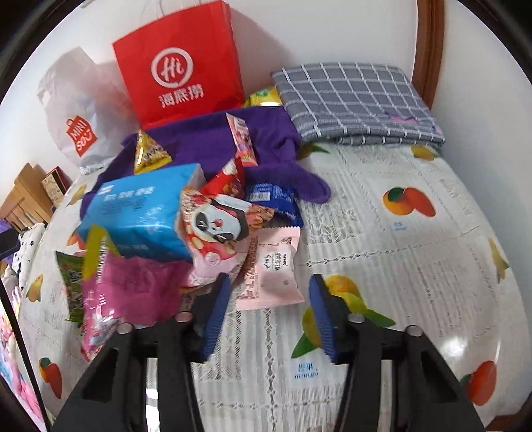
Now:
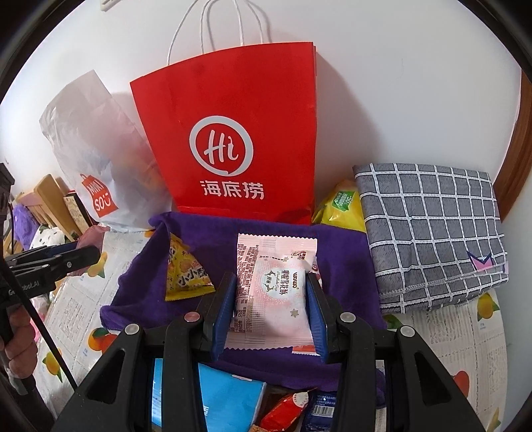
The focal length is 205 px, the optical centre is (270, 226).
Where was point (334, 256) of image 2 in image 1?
[260, 121]
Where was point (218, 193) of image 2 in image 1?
[172, 103]
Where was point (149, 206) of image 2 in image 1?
[121, 132]
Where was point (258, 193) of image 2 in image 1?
[199, 92]
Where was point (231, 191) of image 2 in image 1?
[181, 98]
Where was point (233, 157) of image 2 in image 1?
[181, 71]
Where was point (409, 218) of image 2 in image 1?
[318, 92]
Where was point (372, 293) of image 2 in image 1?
[288, 125]
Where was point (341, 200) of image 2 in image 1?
[262, 91]
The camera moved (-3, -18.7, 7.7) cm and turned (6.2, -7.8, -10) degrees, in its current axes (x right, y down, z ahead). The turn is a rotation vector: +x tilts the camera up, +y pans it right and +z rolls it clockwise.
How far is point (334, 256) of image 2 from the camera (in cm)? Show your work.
Same point in image 1: (260, 121)
Lens distortion: too large to triangulate
Depth by eye ≈ 26.9 cm
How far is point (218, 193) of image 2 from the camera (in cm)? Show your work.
Same point in image 1: (172, 103)
Lens distortion: too large to triangulate
Depth by eye ≈ 28.7 cm
